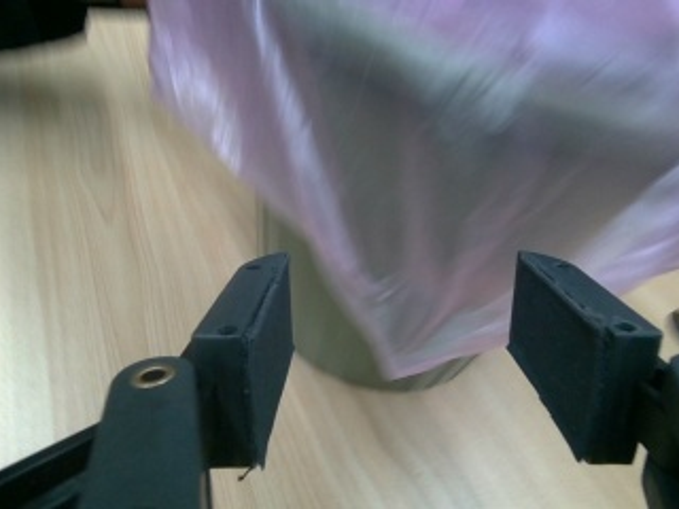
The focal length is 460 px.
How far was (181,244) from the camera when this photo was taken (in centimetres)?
31.4

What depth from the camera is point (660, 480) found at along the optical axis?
62mm

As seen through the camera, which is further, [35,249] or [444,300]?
[35,249]

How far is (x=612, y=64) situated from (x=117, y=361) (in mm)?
257

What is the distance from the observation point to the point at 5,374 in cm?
23.6

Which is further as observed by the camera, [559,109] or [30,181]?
[30,181]

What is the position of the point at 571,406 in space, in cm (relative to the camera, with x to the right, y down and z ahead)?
(4.0, 2.6, 7.6)

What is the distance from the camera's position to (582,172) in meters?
0.14

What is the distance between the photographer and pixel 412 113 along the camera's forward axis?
5.44 inches

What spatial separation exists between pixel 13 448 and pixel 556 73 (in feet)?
0.87

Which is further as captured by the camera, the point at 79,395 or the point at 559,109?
the point at 79,395

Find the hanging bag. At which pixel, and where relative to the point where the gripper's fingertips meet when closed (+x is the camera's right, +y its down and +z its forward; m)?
(465, 160), offset (0.025, -0.038, 0.031)

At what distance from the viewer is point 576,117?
128 millimetres

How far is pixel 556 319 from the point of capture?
81 millimetres

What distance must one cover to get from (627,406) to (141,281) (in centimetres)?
27.6

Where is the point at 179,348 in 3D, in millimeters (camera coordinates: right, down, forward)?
(-89, 53, 262)

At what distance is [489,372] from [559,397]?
224 mm

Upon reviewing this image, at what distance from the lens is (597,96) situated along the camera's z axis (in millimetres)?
126
